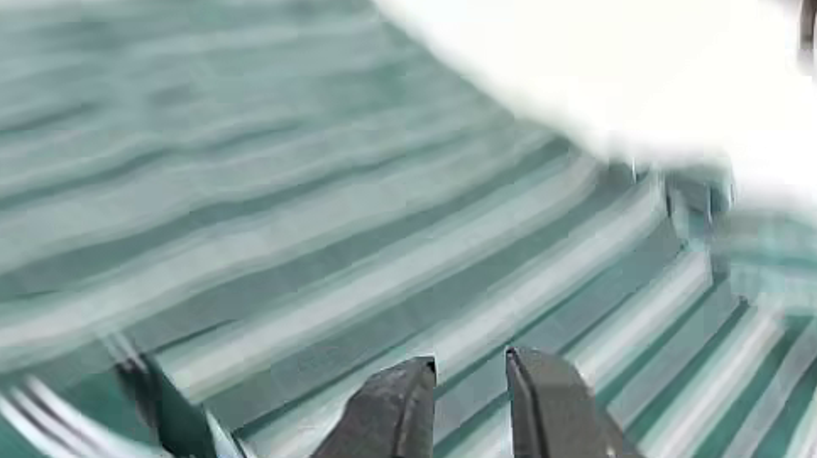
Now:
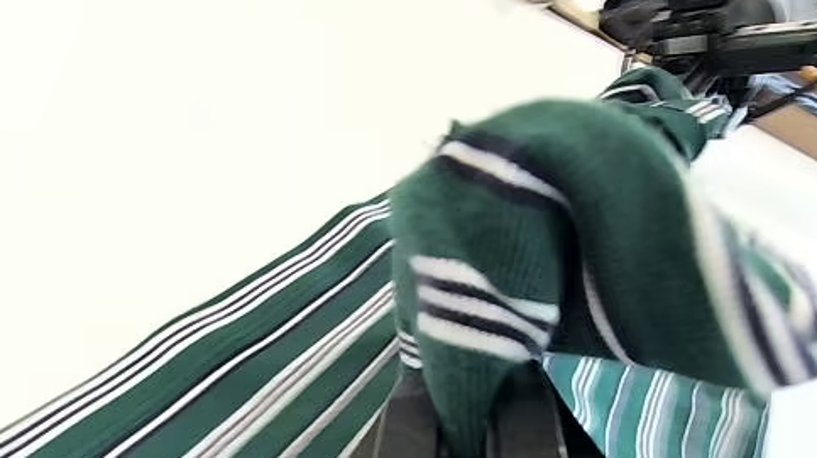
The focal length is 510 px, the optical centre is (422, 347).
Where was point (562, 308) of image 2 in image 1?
moved
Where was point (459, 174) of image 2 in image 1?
moved
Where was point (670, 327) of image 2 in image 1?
moved
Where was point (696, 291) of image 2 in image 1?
moved
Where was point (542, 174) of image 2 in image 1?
moved
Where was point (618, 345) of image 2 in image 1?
moved
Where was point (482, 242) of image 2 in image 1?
moved
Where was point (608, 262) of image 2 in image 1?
moved
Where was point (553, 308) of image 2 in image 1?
moved
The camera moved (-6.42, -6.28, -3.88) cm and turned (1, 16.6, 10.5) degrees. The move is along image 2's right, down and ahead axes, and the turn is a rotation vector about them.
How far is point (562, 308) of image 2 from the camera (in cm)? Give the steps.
Same point in image 1: it moved, so can't triangulate
Estimated depth ≈ 7.5 cm
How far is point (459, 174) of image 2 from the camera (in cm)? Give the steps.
Same point in image 1: it moved, so can't triangulate
Estimated depth ≈ 6.8 cm
